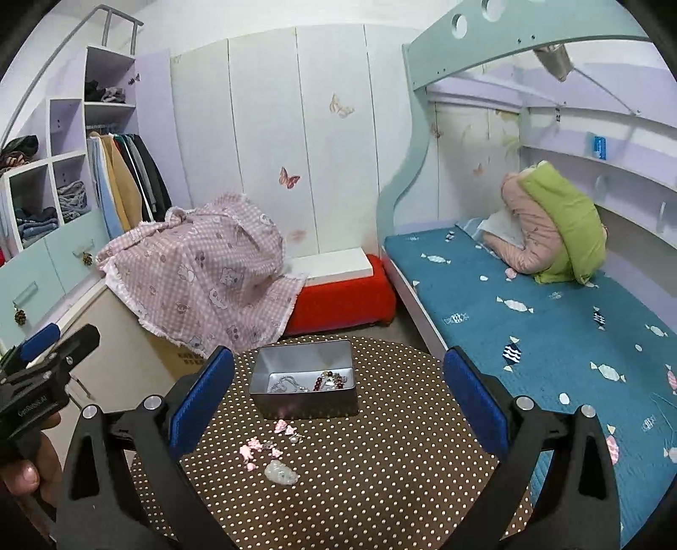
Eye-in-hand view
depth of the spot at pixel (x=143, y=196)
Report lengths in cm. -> 100 cm
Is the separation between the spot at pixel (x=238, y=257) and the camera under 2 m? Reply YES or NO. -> YES
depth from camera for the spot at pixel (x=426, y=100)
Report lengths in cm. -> 122 cm
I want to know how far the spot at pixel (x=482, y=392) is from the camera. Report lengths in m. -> 0.07 m
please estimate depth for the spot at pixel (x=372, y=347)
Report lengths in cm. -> 45 cm
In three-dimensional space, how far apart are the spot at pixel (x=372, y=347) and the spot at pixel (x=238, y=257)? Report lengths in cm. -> 78 cm
